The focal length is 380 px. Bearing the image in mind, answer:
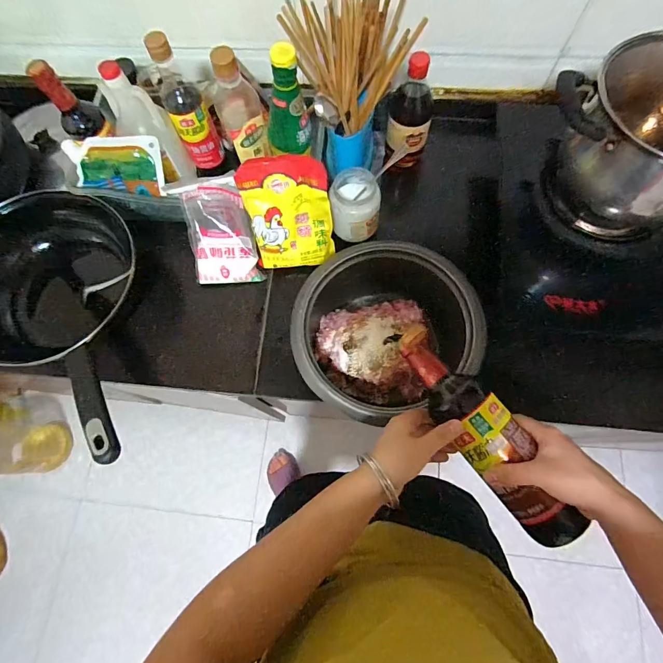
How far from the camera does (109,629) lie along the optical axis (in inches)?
49.39

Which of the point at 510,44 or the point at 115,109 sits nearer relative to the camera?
the point at 115,109

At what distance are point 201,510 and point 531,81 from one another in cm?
150.9

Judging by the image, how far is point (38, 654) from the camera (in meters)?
1.221

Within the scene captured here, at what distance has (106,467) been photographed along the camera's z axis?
135.2cm

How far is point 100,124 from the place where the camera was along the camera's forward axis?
606mm

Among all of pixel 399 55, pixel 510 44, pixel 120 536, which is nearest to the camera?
pixel 399 55

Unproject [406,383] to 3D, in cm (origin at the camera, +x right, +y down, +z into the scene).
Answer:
(11.4, 7.9, 57.9)

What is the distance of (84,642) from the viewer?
124.0 cm

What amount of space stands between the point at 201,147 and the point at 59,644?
1576mm

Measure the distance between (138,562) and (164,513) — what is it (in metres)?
0.170

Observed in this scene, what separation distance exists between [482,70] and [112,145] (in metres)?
0.683

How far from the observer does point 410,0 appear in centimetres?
72.5

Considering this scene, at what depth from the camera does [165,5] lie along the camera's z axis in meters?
0.726

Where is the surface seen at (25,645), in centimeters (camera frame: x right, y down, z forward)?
(-97.8, 100.5, 122.1)

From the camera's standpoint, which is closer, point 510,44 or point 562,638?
point 510,44

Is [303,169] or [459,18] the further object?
[459,18]

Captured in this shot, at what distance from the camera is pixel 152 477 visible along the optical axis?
4.475ft

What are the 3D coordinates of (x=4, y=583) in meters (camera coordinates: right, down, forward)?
(-1.072, 0.826, 1.251)

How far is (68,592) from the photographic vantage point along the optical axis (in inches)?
49.67

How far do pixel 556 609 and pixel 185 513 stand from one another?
126.4 centimetres

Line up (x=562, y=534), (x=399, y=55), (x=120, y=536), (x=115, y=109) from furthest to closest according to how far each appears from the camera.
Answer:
(x=120, y=536) > (x=115, y=109) > (x=399, y=55) > (x=562, y=534)

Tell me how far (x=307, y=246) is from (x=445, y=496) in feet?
1.861
